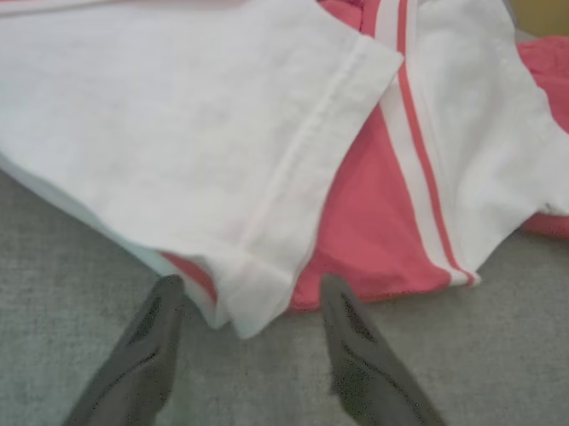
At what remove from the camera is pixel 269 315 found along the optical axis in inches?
4.13

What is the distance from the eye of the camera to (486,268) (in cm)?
16.2

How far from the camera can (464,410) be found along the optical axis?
0.124m

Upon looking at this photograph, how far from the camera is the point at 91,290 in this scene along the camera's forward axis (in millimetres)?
98

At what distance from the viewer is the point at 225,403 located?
0.317 ft

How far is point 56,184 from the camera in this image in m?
0.095

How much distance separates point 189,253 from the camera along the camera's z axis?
3.75 inches

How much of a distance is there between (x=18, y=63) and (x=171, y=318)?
79 mm

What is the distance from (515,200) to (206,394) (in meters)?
0.137

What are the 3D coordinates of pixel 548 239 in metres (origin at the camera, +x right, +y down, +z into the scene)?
(0.115, 0.012, 0.190)

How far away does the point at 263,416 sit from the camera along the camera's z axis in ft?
0.323

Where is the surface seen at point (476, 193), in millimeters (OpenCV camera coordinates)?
(73, -7, 166)

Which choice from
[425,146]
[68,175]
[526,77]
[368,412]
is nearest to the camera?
[368,412]

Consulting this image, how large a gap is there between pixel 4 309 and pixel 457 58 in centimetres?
19.1

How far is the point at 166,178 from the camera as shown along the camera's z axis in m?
0.107

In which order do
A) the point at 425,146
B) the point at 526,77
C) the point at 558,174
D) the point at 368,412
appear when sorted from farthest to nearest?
1. the point at 526,77
2. the point at 558,174
3. the point at 425,146
4. the point at 368,412

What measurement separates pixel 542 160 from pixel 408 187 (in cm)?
8.2

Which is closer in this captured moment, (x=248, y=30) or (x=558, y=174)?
(x=248, y=30)

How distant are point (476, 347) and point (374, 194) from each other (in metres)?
0.061

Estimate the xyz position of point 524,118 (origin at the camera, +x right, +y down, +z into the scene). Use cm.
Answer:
(10.9, -4.3, 20.3)

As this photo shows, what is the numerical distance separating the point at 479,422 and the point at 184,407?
90 mm

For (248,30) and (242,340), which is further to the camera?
(248,30)

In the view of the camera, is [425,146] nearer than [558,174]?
Yes
